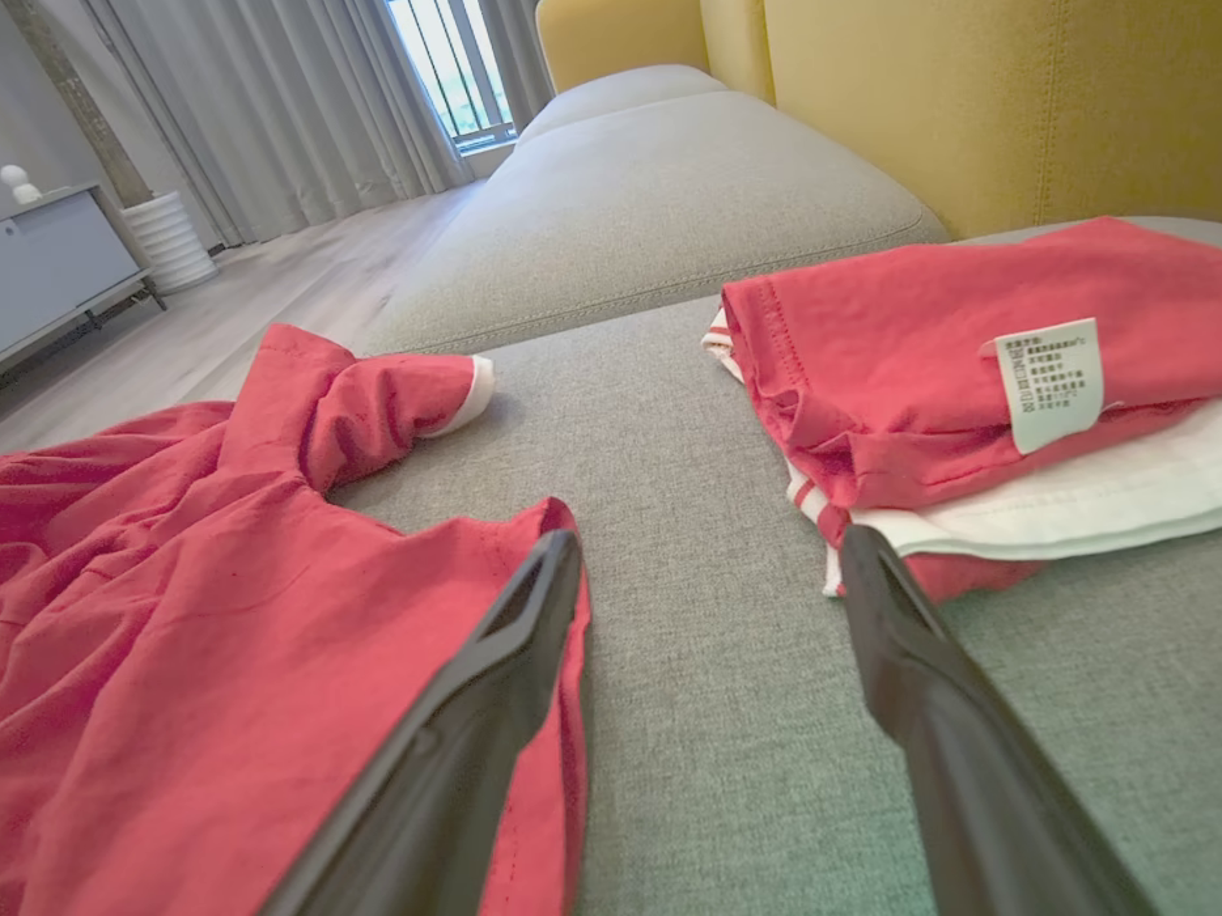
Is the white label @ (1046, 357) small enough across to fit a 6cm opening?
Yes

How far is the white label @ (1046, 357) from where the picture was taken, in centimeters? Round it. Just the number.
17

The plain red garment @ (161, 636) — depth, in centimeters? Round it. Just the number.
17

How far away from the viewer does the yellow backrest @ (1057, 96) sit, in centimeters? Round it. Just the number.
45

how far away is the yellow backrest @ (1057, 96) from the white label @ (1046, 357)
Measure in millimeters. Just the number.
407

